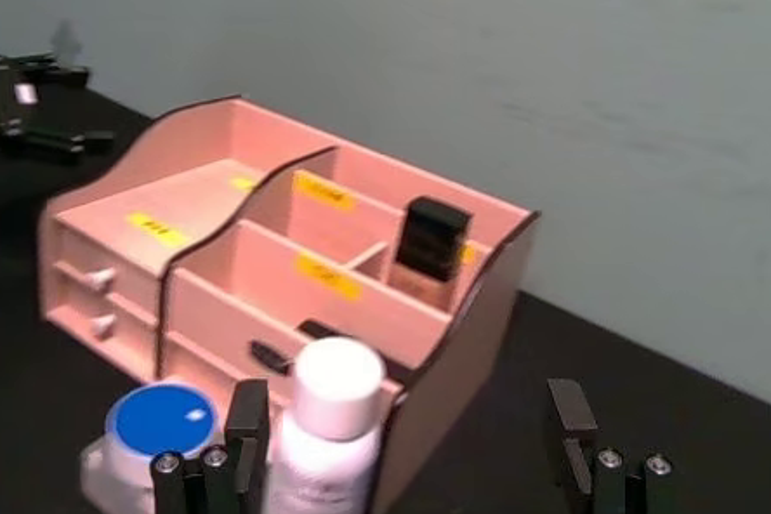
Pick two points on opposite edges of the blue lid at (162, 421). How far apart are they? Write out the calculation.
Real size ~ 5.2 cm
Edge pixels: (108, 421), (214, 421)
Size in pixels = 214 - 108 = 106 px
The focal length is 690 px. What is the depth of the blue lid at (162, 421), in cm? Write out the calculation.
Distance = focal length * real size / size in pixels = 690 * 5.2 / 106 = 33.8 cm
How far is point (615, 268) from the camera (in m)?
0.607
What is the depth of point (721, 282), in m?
0.561
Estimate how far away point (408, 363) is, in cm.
40.7
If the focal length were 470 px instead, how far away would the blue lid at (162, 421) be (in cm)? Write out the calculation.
Distance = focal length * real size / size in pixels = 470 * 5.2 / 106 = 23.1 cm
